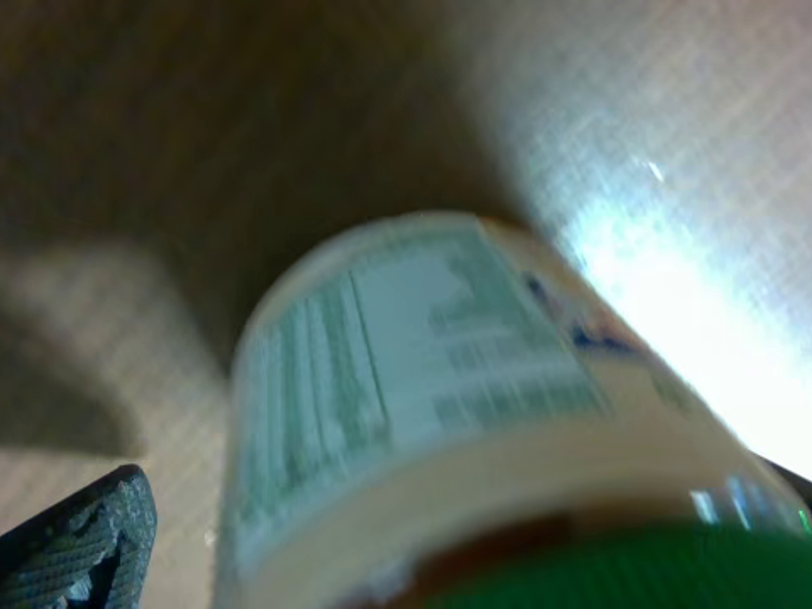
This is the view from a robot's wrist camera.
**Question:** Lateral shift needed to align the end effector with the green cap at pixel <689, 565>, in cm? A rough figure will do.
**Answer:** Right: 2 cm

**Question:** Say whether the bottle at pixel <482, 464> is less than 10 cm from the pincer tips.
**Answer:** Yes

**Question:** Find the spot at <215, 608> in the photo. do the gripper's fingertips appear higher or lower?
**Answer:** Higher

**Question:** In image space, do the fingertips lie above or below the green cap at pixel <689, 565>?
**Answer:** Above

